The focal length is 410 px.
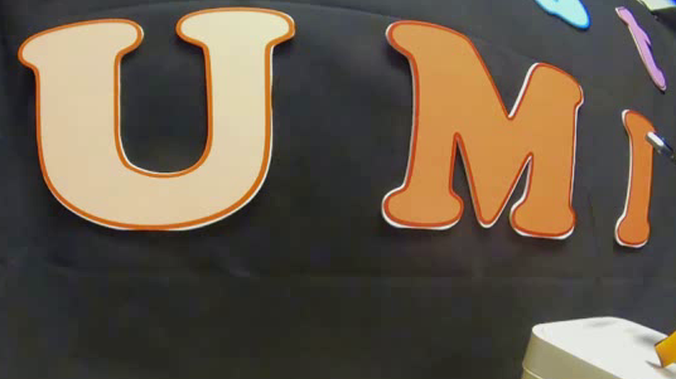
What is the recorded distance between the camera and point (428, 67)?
50.8 centimetres

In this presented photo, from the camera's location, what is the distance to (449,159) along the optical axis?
0.519m

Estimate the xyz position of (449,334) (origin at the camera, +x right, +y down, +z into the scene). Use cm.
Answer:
(17.5, 21.8, 54.3)

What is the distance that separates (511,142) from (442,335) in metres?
0.324

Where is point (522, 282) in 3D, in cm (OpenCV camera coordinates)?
(29.9, 13.4, 57.8)

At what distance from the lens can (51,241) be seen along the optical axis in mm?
387

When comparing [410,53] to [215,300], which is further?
[410,53]

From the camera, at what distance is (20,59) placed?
0.374 metres

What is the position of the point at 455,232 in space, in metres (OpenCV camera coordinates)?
(0.161, 0.054, 0.532)

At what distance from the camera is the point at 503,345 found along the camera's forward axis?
0.576 metres

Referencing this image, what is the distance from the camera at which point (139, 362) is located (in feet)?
1.372

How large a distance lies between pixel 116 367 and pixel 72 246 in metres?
0.193

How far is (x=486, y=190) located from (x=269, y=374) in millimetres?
409

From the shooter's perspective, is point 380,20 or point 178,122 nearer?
point 178,122

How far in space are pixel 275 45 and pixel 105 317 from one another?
43.4 centimetres

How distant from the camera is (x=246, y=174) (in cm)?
44.4

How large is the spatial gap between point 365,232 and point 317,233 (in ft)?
0.198

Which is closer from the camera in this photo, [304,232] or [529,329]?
[304,232]

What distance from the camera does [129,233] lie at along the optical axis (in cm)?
41.1

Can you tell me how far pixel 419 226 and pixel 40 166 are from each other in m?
0.468

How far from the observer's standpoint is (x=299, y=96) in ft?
1.530
